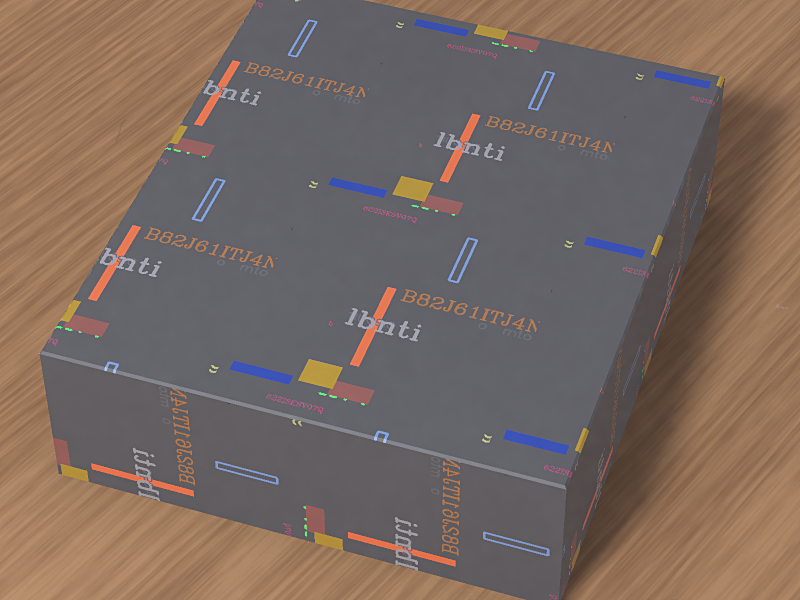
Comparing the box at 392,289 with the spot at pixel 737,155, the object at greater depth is the spot at pixel 737,155.
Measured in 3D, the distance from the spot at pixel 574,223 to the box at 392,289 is 67 mm.
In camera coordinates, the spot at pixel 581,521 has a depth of 761 mm.
